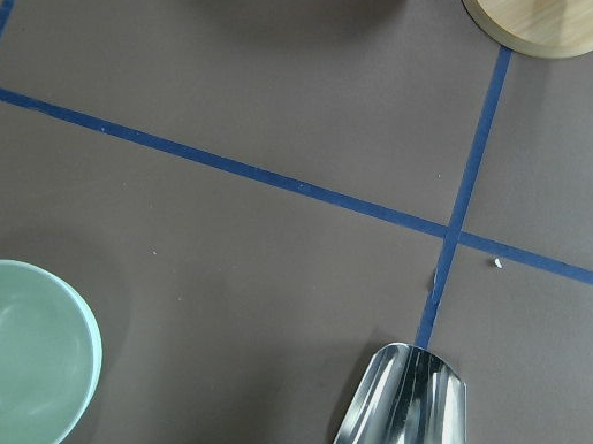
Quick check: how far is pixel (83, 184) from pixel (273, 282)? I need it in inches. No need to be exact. Looks like 7 in.
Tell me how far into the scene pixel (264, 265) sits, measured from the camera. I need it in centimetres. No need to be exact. The depth is 41 cm.
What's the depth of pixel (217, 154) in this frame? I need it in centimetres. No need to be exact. About 42 cm from the camera.
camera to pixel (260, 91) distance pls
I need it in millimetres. That's 423 mm.
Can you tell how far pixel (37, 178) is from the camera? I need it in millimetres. Estimated at 421 mm.
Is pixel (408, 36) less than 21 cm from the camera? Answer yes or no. no
